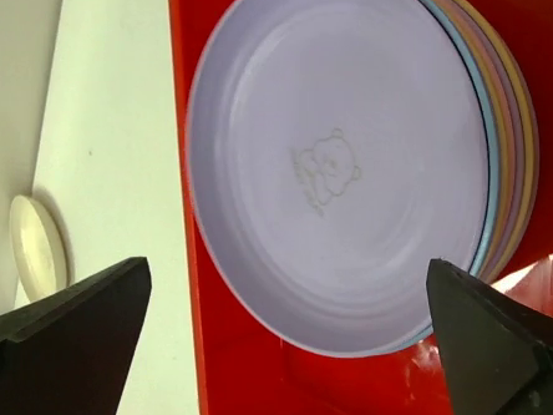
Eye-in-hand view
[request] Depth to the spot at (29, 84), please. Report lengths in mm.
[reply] 681mm
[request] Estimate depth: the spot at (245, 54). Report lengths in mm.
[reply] 274mm
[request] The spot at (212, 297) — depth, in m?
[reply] 0.356m
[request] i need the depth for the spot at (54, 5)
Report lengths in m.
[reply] 0.619m
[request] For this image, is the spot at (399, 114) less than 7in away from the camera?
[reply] no
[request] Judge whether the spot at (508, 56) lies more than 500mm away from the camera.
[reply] no
